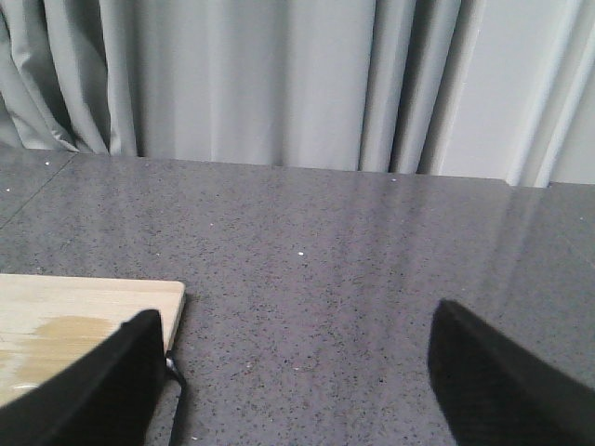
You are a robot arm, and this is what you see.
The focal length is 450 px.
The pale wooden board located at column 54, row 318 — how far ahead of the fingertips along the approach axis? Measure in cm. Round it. Approx. 22 centimeters.
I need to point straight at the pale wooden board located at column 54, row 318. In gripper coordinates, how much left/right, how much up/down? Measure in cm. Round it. Left by 19 centimeters; down by 14 centimeters.
